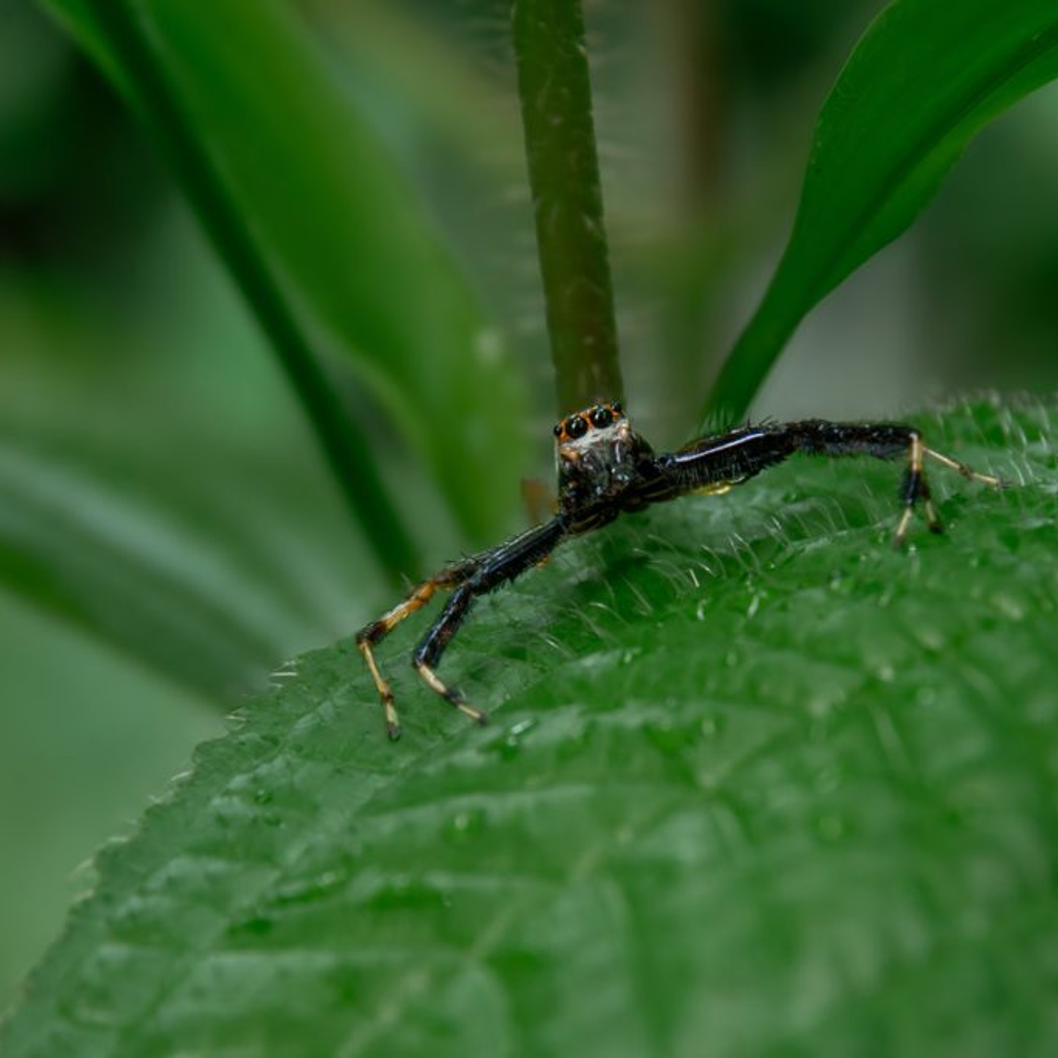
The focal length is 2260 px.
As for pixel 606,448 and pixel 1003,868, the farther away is pixel 606,448.
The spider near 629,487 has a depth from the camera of 3 inches.
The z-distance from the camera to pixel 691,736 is 2 inches.
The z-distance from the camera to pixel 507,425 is 4 inches.
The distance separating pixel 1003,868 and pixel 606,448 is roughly 1 inch.
